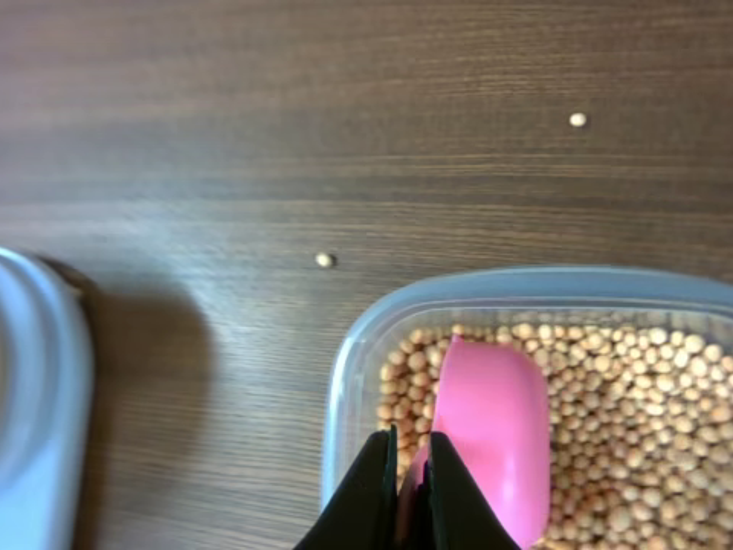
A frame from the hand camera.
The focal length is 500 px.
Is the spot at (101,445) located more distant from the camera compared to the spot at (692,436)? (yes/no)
Yes
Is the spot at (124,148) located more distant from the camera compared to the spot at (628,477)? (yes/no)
Yes
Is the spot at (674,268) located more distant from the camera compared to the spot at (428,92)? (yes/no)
No
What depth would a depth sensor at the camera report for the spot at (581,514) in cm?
17.5 cm
